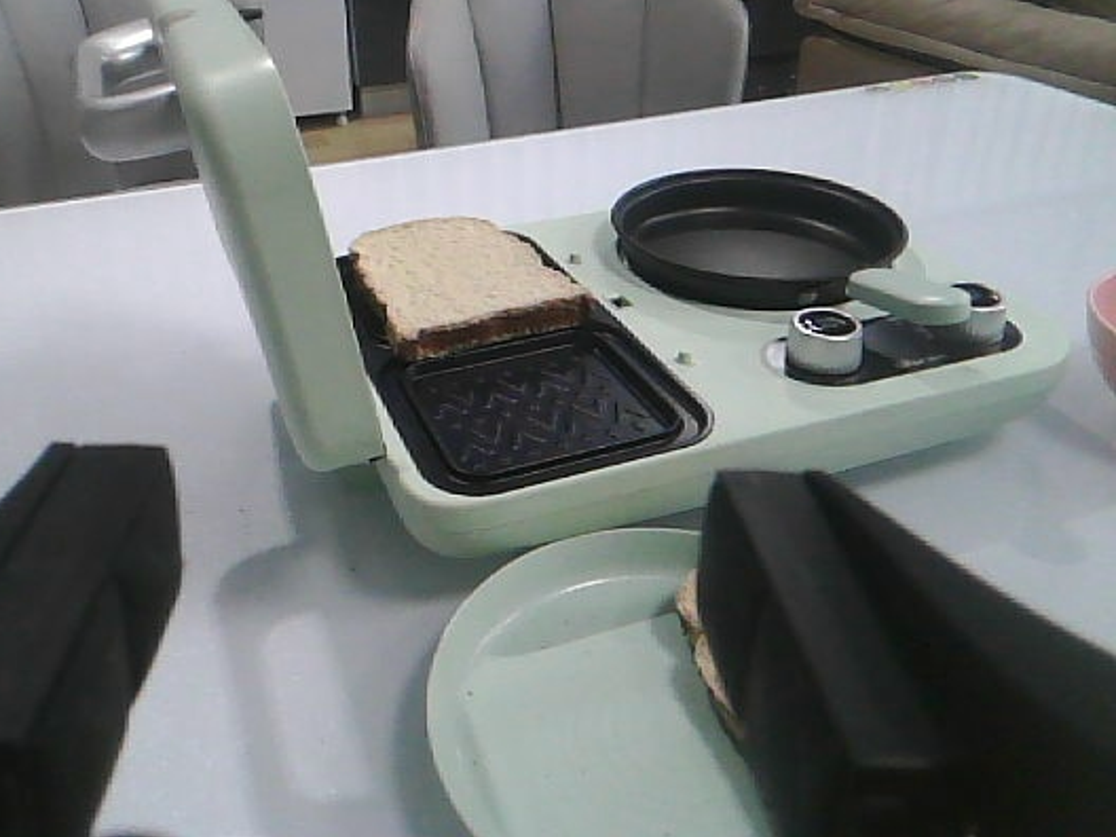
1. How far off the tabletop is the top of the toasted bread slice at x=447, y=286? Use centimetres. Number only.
8.0
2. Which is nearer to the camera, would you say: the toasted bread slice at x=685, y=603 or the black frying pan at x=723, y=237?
toasted bread slice
